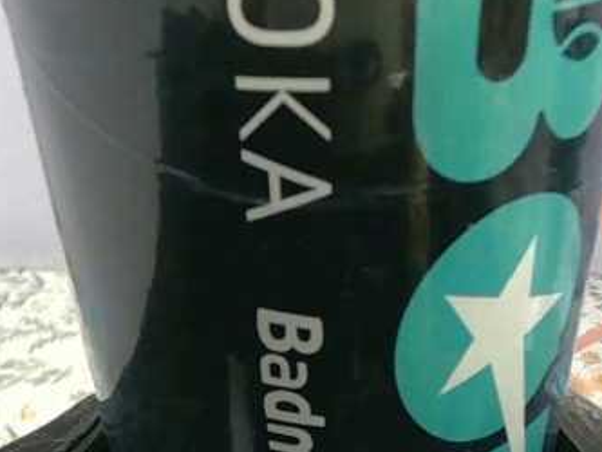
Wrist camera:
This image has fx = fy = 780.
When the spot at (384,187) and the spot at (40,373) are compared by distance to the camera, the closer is the spot at (384,187).
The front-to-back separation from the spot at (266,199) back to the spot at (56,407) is 524 millimeters.
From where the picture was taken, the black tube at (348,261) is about 70 millimeters away.
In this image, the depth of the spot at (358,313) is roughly 73 millimeters.
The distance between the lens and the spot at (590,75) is 70 millimeters.
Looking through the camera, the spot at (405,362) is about 76 millimeters away.
